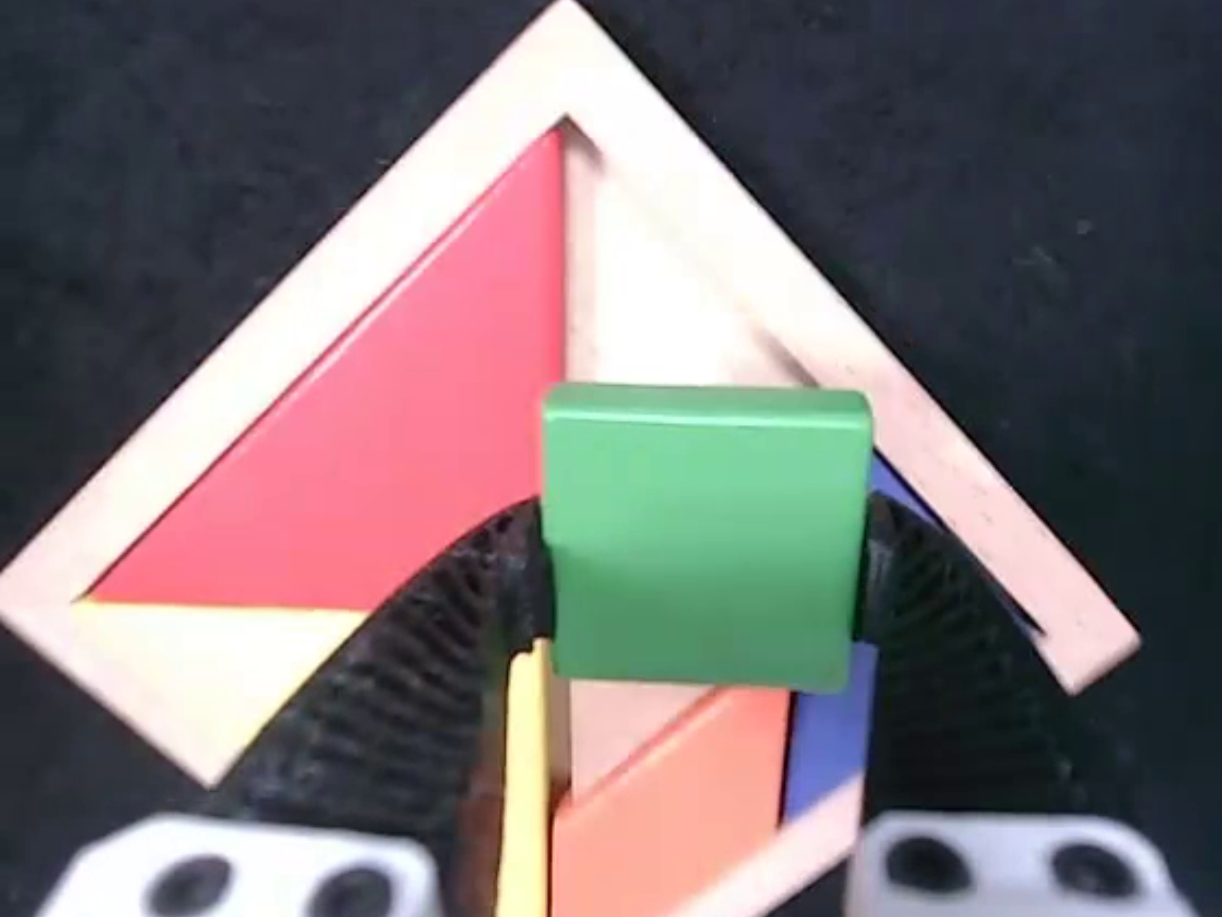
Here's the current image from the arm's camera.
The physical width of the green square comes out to 3.9 cm.
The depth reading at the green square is 12.0 cm.
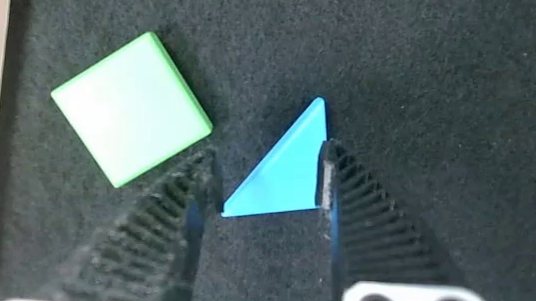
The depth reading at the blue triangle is 14.0 cm.
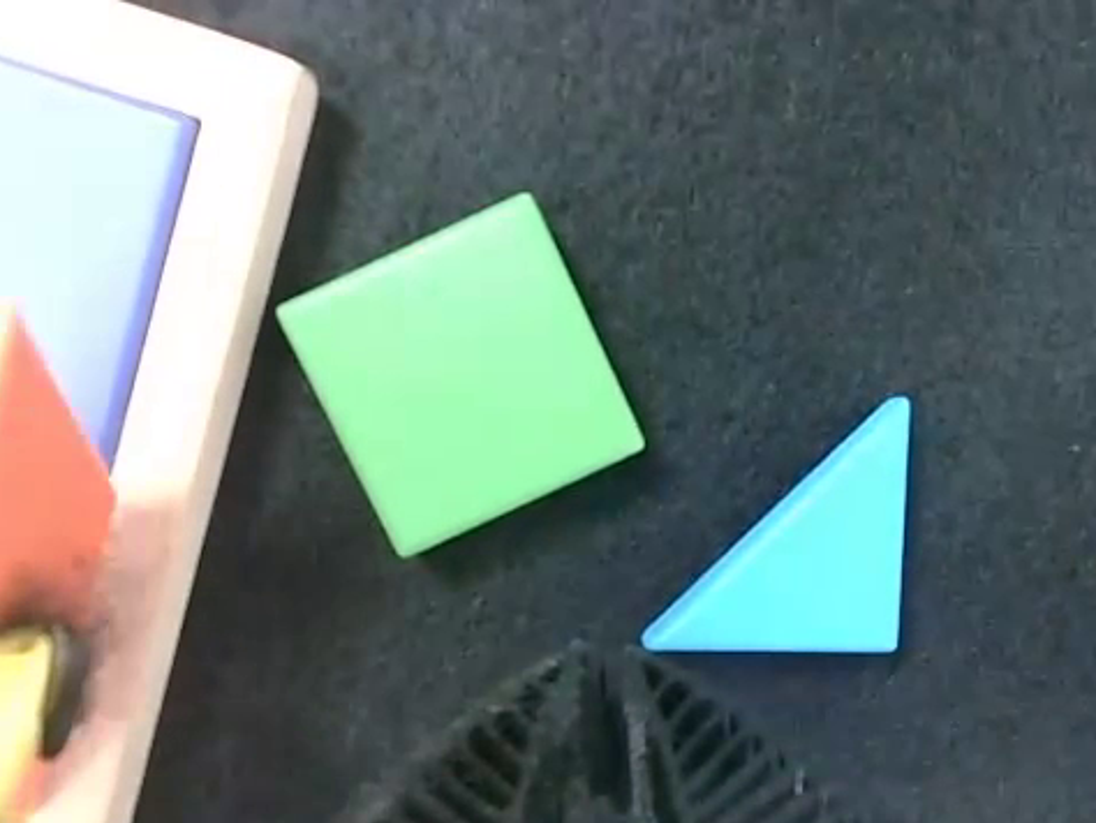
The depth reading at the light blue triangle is 13.8 cm.
